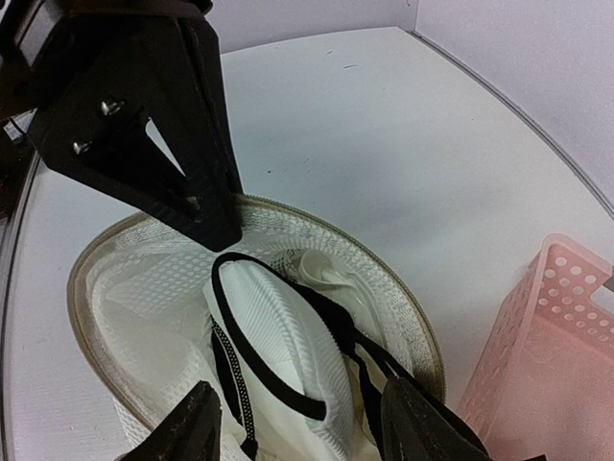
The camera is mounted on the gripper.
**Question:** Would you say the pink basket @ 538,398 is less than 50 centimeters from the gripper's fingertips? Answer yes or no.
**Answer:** yes

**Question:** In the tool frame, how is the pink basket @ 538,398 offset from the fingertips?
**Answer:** right: 18.5 centimeters, down: 11.2 centimeters and forward: 4.9 centimeters

